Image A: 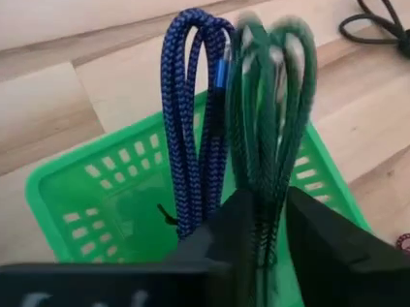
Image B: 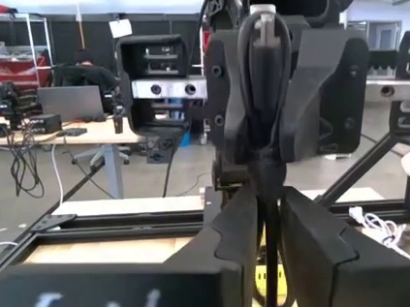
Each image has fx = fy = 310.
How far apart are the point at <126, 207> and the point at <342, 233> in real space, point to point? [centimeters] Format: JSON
{"answer_cm": 70.1}
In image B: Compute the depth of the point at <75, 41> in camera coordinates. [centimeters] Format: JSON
{"answer_cm": 464.5}
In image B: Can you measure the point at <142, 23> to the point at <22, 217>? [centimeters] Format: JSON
{"answer_cm": 325.4}
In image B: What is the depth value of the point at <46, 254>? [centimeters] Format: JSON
{"answer_cm": 57.8}
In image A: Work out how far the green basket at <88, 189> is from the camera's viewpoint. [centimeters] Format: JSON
{"answer_cm": 15.4}
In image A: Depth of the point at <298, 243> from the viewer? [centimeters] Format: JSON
{"answer_cm": 8.5}
